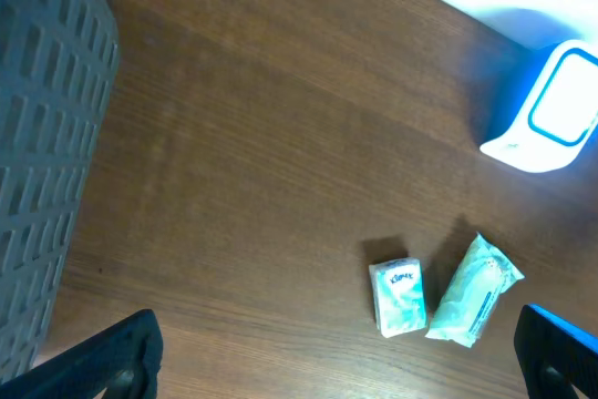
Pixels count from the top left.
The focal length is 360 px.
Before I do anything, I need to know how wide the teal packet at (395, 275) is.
5.2 centimetres.
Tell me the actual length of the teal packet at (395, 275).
7.8 centimetres.
